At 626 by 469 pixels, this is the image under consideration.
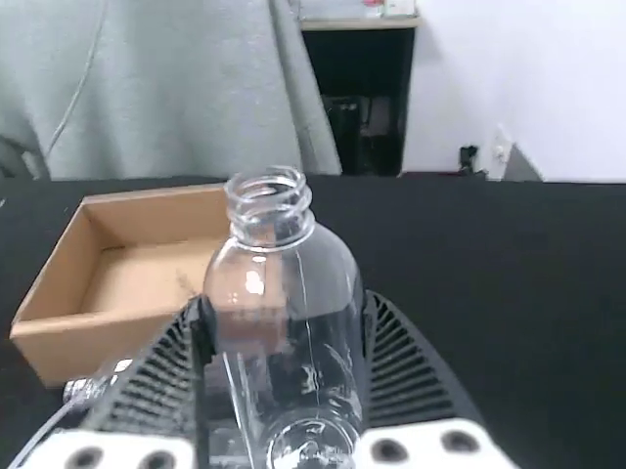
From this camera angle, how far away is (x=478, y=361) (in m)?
0.275

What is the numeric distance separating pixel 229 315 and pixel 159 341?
0.018 metres

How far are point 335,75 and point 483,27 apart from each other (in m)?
0.473

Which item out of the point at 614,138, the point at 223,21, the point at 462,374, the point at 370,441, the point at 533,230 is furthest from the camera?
the point at 614,138

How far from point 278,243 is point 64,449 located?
58 mm

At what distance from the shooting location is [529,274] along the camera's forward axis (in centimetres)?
33.2

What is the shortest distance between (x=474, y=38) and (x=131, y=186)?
3.971ft

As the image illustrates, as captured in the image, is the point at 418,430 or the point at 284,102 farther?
the point at 284,102

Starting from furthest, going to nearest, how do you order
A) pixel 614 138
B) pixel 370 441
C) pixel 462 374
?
1. pixel 614 138
2. pixel 462 374
3. pixel 370 441

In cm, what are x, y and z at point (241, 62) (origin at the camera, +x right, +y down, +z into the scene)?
(-8.7, -22.4, 59.0)

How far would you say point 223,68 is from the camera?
59.3cm

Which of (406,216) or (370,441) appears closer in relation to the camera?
(370,441)

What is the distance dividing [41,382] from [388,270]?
0.823 ft

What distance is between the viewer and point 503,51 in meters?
1.266

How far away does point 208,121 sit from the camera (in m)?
0.628

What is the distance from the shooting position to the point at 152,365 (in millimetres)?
101

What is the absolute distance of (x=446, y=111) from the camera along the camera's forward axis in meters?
1.500

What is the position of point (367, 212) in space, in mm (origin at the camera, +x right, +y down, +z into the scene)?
(57, -17, 412)

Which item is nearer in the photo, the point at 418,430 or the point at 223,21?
the point at 418,430

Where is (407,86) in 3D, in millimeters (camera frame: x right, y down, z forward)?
(345, -494, 1520)

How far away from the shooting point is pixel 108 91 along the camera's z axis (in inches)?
22.38

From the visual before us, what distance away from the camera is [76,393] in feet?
0.868

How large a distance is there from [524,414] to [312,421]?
17.6cm
